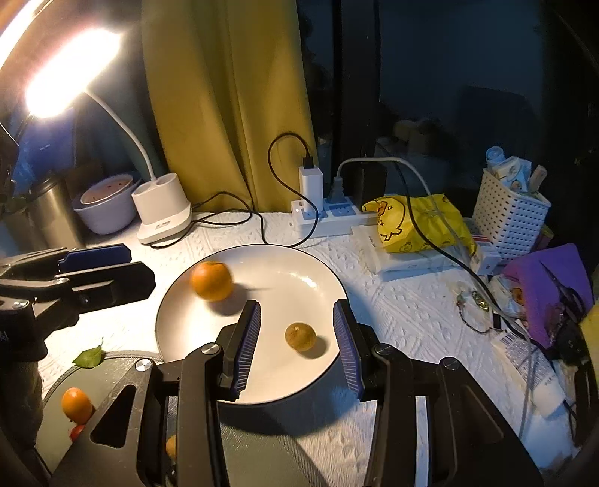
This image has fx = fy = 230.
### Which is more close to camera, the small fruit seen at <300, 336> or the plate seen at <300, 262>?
Should be the small fruit.

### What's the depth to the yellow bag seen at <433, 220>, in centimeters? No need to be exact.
Maybe 24 cm.

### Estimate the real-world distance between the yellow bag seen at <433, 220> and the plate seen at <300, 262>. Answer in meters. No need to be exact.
Estimated: 0.16 m.

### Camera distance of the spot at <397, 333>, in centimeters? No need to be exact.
Estimated at 19 cm.

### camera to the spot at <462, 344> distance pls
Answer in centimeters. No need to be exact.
Somewhere near 17 cm.

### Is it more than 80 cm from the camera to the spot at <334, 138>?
No.

